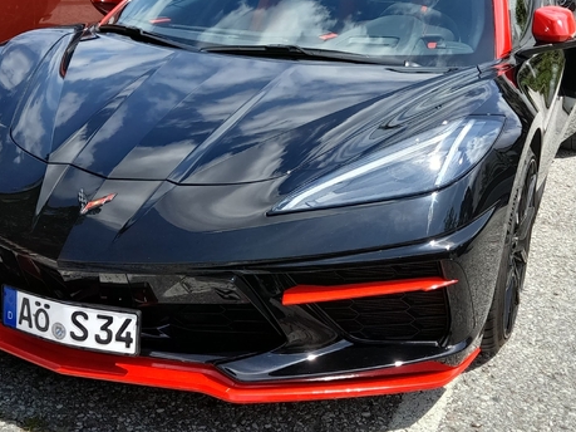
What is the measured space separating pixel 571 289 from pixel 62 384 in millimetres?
1978

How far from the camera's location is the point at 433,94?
2947 millimetres

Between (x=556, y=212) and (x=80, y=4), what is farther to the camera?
(x=80, y=4)

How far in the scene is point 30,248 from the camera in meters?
2.42

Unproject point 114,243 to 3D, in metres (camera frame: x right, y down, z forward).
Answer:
(-0.44, 0.07, 2.38)

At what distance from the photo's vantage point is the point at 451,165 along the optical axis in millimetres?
2554

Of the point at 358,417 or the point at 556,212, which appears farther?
the point at 556,212

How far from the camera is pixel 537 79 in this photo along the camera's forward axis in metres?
3.42

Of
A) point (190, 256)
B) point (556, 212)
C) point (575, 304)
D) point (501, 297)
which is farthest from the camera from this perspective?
point (556, 212)

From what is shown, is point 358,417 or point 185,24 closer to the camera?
point 358,417

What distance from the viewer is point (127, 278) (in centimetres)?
237

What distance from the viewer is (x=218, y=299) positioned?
2390 millimetres

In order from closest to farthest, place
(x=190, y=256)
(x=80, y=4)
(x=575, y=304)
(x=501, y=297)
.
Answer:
(x=190, y=256), (x=501, y=297), (x=575, y=304), (x=80, y=4)

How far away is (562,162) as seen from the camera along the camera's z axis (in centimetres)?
533

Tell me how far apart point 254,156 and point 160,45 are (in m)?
0.99

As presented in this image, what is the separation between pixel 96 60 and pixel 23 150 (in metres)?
0.65

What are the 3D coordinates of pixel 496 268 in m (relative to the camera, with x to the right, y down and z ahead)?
(0.58, 0.15, 2.68)

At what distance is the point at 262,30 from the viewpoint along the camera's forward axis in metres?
3.44

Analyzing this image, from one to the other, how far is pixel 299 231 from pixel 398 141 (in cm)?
48

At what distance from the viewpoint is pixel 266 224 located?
7.85ft

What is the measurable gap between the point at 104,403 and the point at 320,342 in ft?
2.25

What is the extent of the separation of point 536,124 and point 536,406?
906 mm

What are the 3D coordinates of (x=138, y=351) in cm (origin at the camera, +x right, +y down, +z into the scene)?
(-38, 35, 243)
